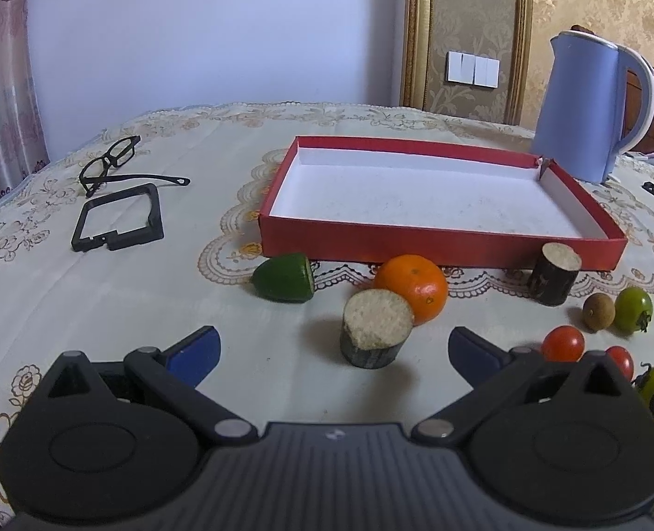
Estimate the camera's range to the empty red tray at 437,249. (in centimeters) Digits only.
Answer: 23.1
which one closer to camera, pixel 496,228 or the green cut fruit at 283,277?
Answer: green cut fruit at 283,277
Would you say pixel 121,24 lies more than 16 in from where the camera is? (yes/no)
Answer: yes
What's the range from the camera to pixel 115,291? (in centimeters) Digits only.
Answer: 21.5
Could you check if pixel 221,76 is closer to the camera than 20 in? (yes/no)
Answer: no
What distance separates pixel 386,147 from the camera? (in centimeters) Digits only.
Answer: 37.3
